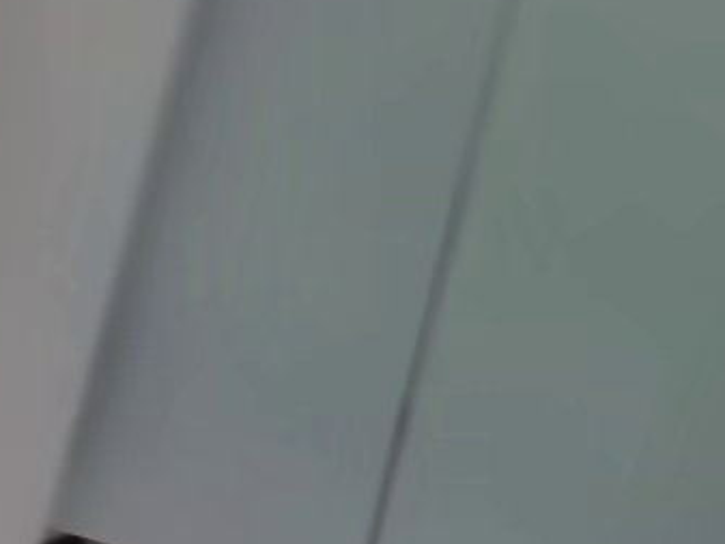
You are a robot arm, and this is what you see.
Operator: how far apart point [450, 168] and point [313, 433]
A) 342mm
B) 211mm
Robot: B
Operator: Need depth of point [526, 274] from the camera.
A) 876mm
B) 466mm
Robot: A
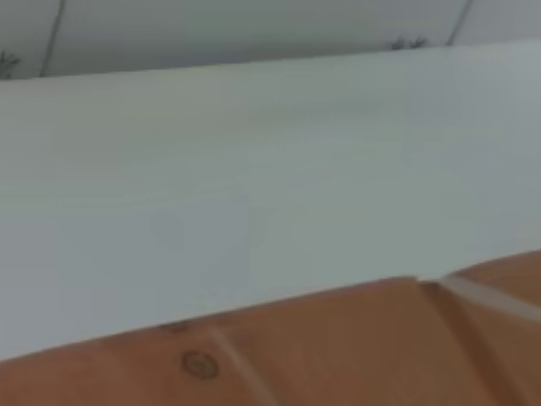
Operator: how far apart point [364, 389] and point [536, 158]
A) 620mm
B) 114mm
C) 352mm
D) 200mm
Robot: C
Operator: Need depth of point [267, 265] from the camera.
A) 2540mm
B) 607mm
C) 297mm
D) 1242mm
Robot: B
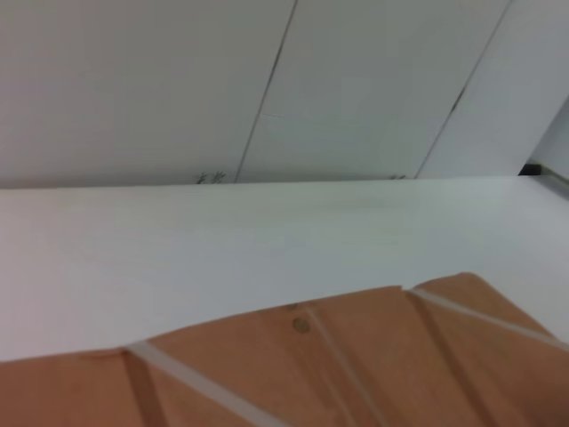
Operator: how far apart point [481, 35] and point [149, 16]
A) 493mm
B) 281mm
Robot: A
Operator: Need depth of point [149, 16] from the camera.
A) 289mm
B) 538mm
Robot: B
